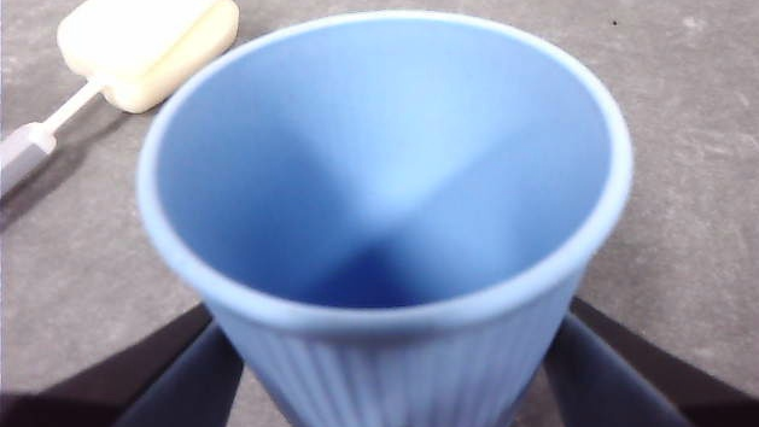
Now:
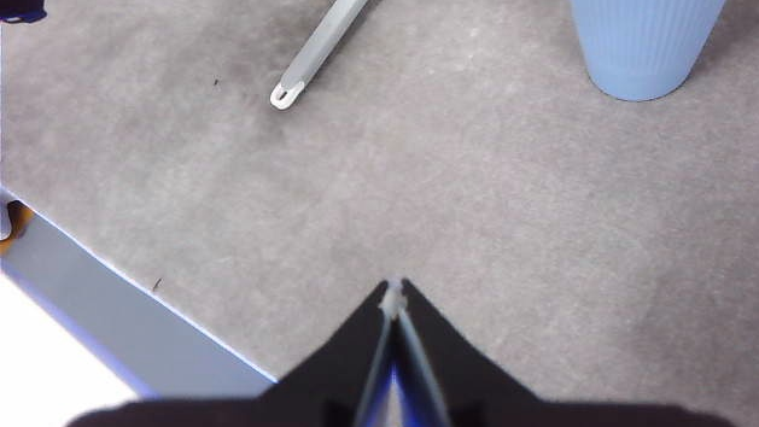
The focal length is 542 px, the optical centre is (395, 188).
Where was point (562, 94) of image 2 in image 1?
out of view
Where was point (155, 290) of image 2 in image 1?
out of view
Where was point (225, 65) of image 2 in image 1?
out of view
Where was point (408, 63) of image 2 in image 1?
out of view
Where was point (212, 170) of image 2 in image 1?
out of view
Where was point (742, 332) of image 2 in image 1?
out of view
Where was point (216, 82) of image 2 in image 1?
out of view
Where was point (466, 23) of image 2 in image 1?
[108, 311]
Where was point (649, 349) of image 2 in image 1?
out of view
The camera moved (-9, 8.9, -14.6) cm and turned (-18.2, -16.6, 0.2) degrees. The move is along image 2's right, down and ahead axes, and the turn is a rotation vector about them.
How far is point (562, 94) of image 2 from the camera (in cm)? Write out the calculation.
In image 1: out of view, so can't triangulate
Estimated depth ~ 32.3 cm
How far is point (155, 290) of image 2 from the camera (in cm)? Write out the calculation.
In image 1: out of view, so can't triangulate
Estimated depth ~ 35.9 cm
